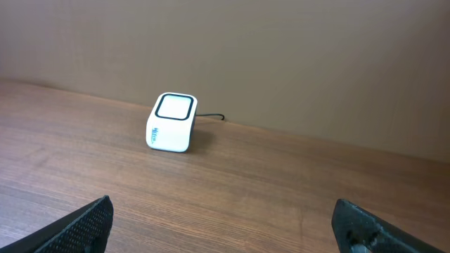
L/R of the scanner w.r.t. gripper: left
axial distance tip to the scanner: 13.7 inches
